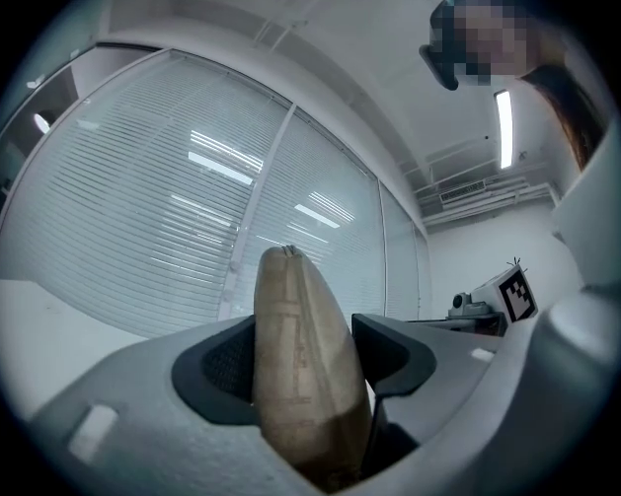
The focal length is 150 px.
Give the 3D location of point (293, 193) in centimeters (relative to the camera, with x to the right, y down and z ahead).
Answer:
(-8.5, -27.5, 72.3)

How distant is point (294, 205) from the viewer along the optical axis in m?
0.713

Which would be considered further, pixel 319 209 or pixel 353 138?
pixel 353 138

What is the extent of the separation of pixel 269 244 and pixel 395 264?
1.243 meters

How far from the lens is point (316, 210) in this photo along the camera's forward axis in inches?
31.55

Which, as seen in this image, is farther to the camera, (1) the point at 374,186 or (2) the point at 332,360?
(1) the point at 374,186

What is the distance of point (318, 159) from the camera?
91.9 centimetres

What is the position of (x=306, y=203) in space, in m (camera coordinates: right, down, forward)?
(-0.021, -0.235, 0.766)

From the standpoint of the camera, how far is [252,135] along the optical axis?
623mm

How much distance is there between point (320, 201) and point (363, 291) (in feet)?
2.072

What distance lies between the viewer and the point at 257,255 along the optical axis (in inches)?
21.61

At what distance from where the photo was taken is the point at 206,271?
0.427 meters

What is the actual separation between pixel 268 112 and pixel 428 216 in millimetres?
3552

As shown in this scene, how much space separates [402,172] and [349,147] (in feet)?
6.750

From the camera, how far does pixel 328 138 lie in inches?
42.01

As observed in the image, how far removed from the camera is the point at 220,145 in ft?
1.687

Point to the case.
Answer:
(299, 328)

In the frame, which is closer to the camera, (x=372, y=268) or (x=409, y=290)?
(x=372, y=268)
